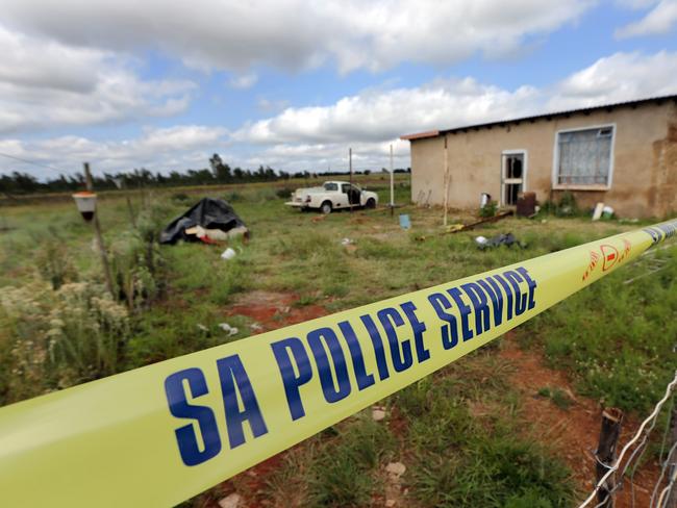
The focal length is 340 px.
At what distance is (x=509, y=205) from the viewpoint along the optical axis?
13.7 m

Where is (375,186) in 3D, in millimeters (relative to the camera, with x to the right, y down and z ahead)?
(3339, -6067, 31125)

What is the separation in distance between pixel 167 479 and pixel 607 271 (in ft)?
9.10

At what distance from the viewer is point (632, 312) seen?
3.68 m

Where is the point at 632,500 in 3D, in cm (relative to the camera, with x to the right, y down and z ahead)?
(145, 121, 170)

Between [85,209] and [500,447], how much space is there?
14.7ft

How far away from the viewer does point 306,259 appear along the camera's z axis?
7.02 meters

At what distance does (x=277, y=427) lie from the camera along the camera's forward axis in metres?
0.84

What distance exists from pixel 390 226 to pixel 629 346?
8.49 m

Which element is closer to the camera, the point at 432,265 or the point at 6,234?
the point at 6,234

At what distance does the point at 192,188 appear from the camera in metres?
24.9

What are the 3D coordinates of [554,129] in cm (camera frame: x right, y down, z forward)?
(752, -433, 1198)

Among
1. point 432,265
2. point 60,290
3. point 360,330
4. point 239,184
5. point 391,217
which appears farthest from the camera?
point 239,184

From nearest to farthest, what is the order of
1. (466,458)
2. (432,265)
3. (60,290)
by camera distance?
(466,458)
(60,290)
(432,265)

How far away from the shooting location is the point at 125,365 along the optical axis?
9.75 ft

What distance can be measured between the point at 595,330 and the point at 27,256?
225 inches

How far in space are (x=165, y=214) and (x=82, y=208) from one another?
11413mm

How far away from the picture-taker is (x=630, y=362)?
2.81 meters

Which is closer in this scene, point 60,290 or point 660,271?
point 60,290

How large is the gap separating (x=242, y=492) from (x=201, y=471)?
153 centimetres

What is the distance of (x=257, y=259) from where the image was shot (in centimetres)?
716

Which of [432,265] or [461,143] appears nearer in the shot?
[432,265]

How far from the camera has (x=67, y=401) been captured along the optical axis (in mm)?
699
